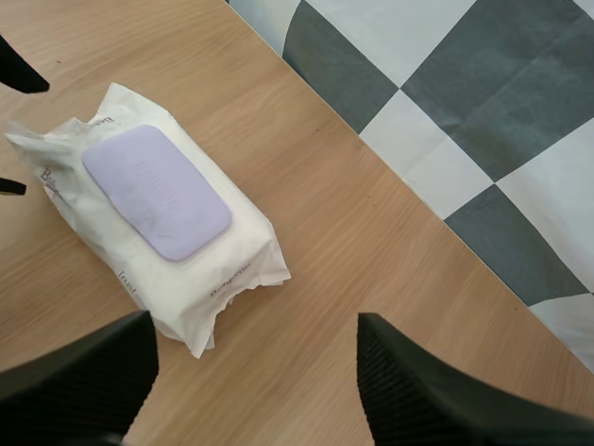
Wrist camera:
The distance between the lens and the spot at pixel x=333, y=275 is 385 millimeters.
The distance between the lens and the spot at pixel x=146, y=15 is 438 millimeters.
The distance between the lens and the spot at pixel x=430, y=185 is 461 millimeters.
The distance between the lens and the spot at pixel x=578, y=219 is 372 millimeters.
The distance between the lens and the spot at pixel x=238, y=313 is 336 millimeters.
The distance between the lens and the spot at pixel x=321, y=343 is 351 millimeters.
